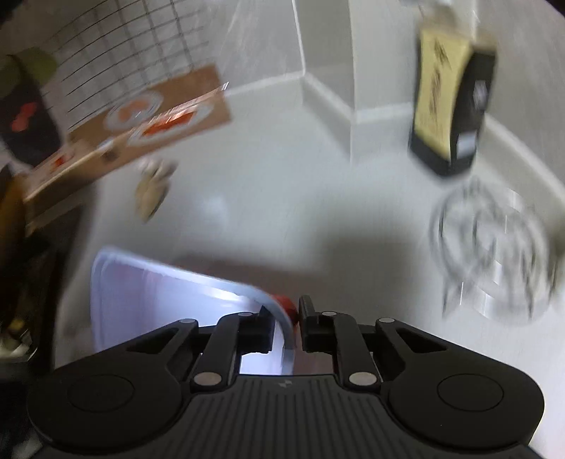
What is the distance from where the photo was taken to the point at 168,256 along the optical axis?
0.264 m

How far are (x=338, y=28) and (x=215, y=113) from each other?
0.861 ft

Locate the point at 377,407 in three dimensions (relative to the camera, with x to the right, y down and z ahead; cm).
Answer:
(2.0, 3.6, 4.7)

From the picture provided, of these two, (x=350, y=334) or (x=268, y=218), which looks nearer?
(x=350, y=334)

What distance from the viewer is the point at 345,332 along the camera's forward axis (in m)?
0.080

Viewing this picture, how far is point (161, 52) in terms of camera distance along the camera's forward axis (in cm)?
31.0

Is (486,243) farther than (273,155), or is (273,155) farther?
(273,155)

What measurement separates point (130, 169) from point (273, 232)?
0.310 m

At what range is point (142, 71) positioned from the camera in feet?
1.056

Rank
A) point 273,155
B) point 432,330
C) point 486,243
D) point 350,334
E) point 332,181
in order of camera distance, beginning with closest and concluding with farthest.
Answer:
point 350,334
point 432,330
point 486,243
point 332,181
point 273,155

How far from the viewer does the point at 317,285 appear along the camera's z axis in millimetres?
220

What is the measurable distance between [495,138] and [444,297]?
0.245 meters

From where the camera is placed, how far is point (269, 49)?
1.174ft

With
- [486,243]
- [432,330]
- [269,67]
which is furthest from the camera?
[269,67]

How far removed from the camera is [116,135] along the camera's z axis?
0.384 m

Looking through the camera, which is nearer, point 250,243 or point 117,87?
point 250,243

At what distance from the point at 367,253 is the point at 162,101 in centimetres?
41.1

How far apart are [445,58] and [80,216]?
54.9cm

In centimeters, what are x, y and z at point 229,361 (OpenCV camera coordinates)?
(-1.5, 3.2, 6.4)

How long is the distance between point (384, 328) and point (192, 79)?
457mm

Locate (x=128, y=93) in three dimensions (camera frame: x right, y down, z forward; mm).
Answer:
(-273, -253, 342)

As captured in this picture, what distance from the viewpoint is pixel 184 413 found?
45mm

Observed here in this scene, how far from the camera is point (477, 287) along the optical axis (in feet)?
0.621
